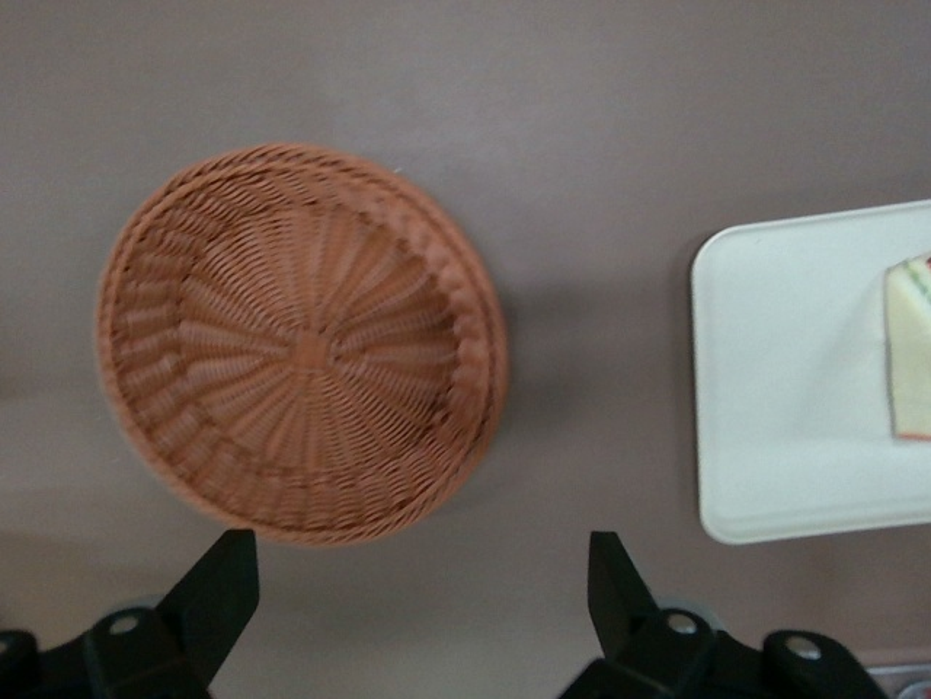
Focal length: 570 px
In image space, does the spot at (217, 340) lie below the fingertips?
No

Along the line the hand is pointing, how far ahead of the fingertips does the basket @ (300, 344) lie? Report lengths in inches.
11.2 inches

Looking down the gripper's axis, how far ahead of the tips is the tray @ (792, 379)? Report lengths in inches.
11.2 inches

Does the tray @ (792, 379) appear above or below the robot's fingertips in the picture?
Above

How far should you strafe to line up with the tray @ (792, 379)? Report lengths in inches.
10.7 inches right

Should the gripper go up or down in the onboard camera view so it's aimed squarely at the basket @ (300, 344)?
Up

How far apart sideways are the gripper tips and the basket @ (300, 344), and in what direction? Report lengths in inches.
4.7 inches left

